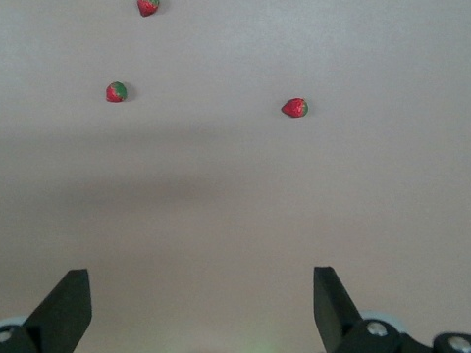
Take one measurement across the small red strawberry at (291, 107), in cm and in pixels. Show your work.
Actual size ≈ 4.1 cm
Endpoints: (282, 107), (307, 107)
Size in the image = 307 − 282 = 25 px
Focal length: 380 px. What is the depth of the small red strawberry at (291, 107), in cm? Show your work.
Distance = focal length × actual size ÷ size in the image = 380 × 4.1 ÷ 25 = 62.3 cm
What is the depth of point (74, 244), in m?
0.674
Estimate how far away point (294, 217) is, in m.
0.661
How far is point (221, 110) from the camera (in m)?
0.629
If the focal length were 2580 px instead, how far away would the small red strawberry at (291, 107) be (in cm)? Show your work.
Distance = focal length × actual size ÷ size in the image = 2580 × 4.1 ÷ 25 = 423.1 cm
